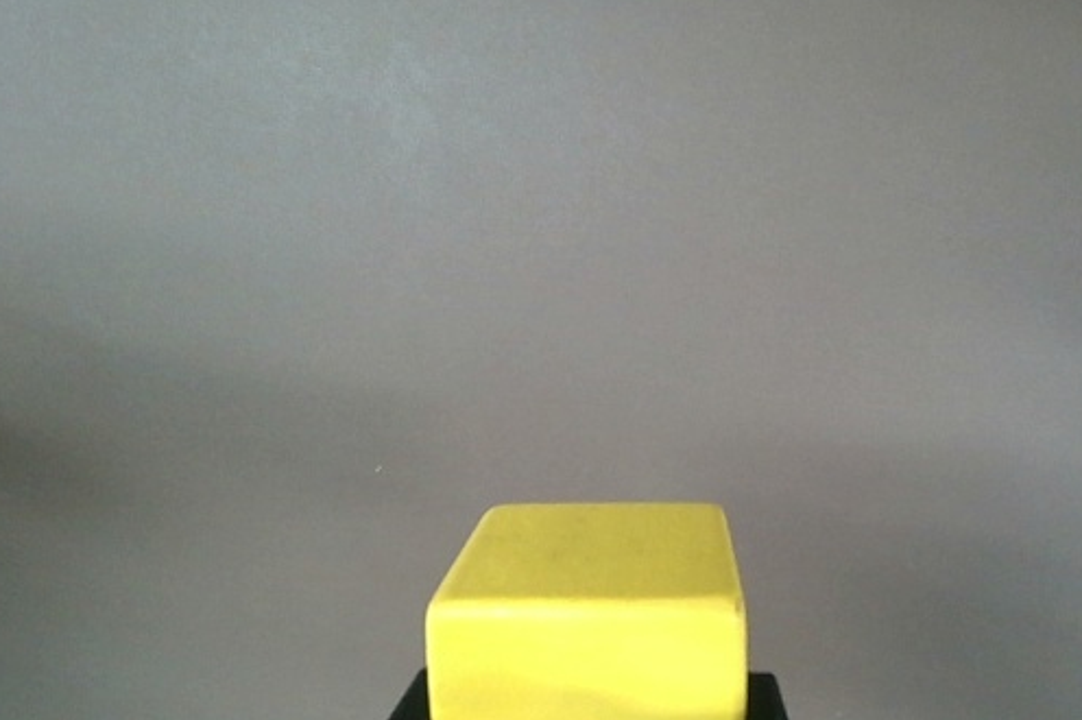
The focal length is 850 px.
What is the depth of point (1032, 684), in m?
0.40
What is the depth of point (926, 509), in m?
0.39
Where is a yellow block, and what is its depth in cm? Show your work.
Location: (587, 620)
Edges: (430, 689), (744, 689)
Span in the image = 744 - 430 = 314 px
Real span: about 4.9 cm
Distance from the camera = focal length * real span / span in the image = 850 * 4.9 / 314 = 13.3 cm
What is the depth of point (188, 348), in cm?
39.7
